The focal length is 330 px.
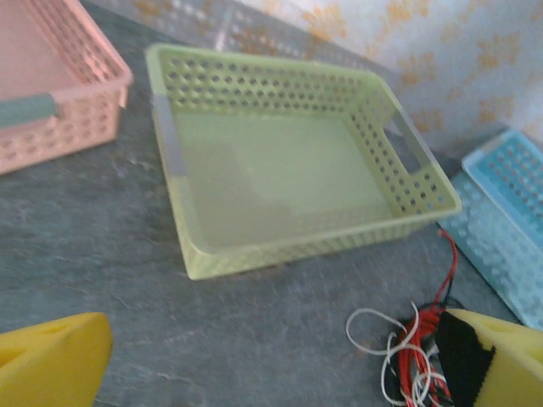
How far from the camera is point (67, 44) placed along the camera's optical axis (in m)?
0.327

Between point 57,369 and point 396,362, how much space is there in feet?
1.028

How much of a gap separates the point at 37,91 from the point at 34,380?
342 mm

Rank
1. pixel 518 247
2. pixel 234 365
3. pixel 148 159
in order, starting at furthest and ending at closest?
pixel 518 247
pixel 148 159
pixel 234 365

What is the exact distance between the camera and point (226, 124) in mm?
392

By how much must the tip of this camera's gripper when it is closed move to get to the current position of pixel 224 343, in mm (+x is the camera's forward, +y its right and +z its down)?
(177, -36, 79)

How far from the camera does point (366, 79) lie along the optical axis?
0.424 metres

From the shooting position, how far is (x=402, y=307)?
35.6 cm

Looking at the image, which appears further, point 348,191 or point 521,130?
point 521,130

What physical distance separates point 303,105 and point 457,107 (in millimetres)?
243

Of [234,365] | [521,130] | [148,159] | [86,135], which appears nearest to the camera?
[234,365]

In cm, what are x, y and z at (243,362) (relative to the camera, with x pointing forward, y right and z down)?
(26.9, -1.9, 12.8)

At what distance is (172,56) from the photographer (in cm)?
30.9

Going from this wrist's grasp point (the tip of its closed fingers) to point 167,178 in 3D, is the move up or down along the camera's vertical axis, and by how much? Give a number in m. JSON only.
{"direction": "up", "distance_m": 0.059}

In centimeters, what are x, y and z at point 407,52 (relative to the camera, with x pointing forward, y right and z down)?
(43.3, 18.3, -19.8)

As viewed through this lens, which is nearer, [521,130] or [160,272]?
[160,272]

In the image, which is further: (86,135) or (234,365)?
(86,135)

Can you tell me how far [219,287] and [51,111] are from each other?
187 millimetres

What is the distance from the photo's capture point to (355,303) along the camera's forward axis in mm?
336

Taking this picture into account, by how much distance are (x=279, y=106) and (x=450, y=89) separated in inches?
9.90

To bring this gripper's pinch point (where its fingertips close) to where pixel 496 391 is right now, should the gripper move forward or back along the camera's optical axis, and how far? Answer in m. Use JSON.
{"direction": "back", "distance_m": 0.024}

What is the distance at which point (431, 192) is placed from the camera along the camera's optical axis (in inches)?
14.67

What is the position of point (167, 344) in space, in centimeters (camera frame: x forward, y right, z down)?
(25.5, -7.7, 10.8)

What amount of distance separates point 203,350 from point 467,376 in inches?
8.69

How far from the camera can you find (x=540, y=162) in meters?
0.499

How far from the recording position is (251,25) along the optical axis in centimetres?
42.4

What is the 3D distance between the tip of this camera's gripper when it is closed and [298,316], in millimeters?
225
